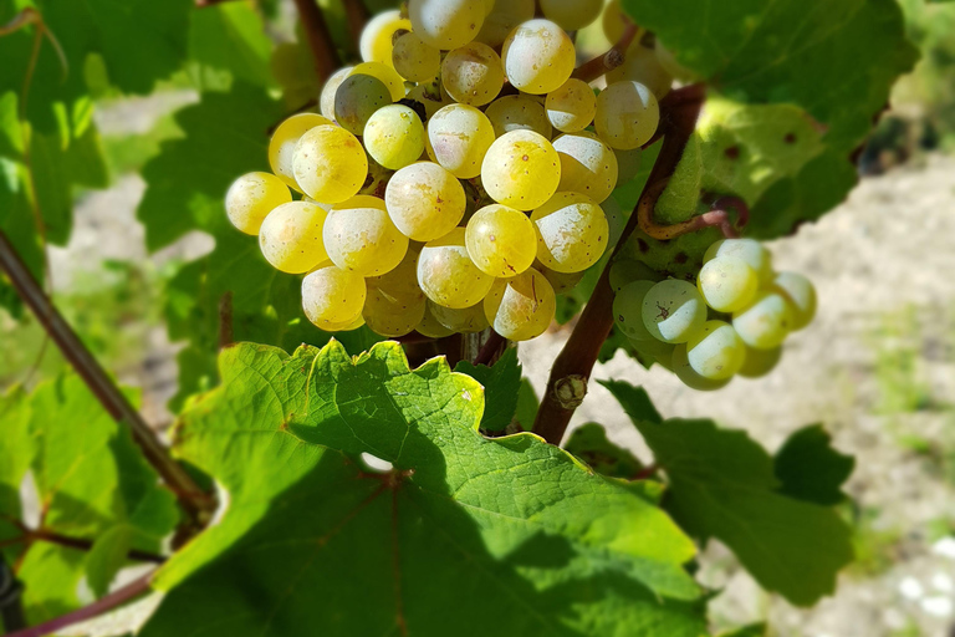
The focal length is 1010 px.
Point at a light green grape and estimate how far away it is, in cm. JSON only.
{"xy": [424, 200], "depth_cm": 17.1}
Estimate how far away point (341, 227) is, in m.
0.176
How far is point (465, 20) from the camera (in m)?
0.177
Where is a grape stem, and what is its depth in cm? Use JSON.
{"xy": [603, 294], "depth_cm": 19.4}
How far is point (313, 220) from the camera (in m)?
0.184
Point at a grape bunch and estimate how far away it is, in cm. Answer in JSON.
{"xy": [713, 314], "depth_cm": 18.9}
